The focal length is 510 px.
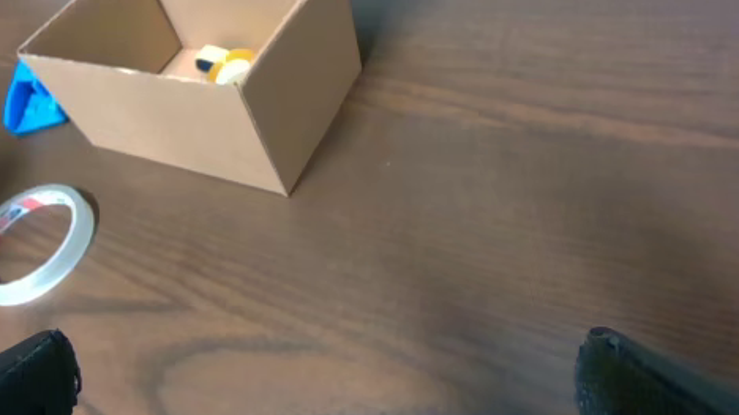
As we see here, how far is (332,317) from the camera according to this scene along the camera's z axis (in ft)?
0.951

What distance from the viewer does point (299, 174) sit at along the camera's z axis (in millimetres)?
352

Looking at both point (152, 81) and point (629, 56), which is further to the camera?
point (629, 56)

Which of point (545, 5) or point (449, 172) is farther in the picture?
point (545, 5)

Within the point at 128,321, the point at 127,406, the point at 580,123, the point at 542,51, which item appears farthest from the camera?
the point at 542,51

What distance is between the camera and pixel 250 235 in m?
0.331

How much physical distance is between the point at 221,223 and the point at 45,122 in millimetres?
222

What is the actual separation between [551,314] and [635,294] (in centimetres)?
4.3

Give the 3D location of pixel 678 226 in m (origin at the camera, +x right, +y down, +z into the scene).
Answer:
(0.167, 0.010, 0.294)

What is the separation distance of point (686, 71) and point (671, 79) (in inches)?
0.47

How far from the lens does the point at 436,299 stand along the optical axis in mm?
289

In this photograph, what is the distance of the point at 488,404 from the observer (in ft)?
0.833

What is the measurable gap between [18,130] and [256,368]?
1.075 feet

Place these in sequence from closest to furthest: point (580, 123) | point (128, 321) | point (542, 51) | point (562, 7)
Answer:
point (128, 321), point (580, 123), point (542, 51), point (562, 7)

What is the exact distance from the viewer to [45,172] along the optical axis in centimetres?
39.6

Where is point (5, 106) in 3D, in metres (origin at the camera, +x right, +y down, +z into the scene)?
(-0.354, -0.098, 0.460)

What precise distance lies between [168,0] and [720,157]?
0.422 metres

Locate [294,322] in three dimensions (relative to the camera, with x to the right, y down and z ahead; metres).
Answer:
(-0.043, 0.065, 0.292)

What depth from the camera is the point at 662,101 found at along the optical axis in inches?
13.65

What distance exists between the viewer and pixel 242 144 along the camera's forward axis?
311 mm

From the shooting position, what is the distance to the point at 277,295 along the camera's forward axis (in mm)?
302

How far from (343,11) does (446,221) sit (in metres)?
0.163

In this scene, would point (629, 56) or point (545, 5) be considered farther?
point (545, 5)
